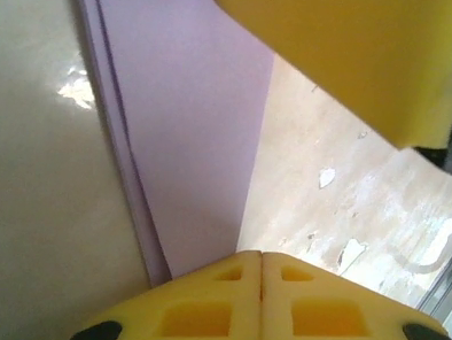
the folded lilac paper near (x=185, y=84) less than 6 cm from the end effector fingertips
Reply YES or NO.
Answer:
YES
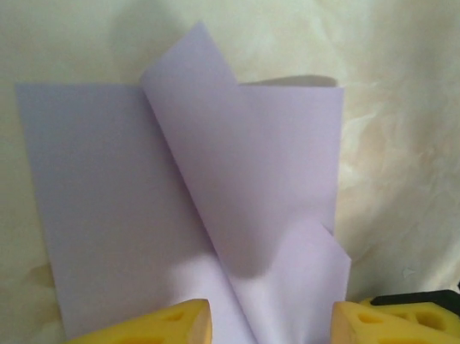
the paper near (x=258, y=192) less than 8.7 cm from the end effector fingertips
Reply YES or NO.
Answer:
YES
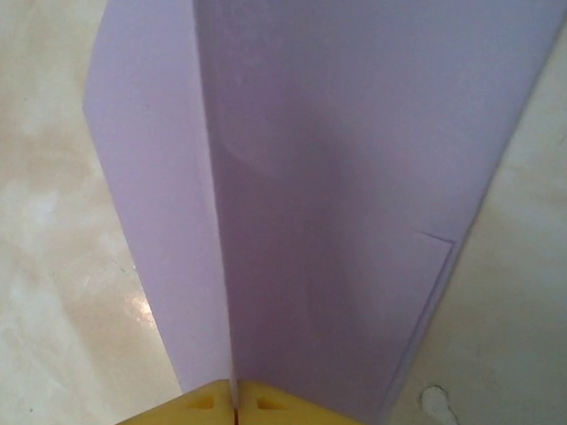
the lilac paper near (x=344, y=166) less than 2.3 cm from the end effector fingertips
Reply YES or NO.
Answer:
NO
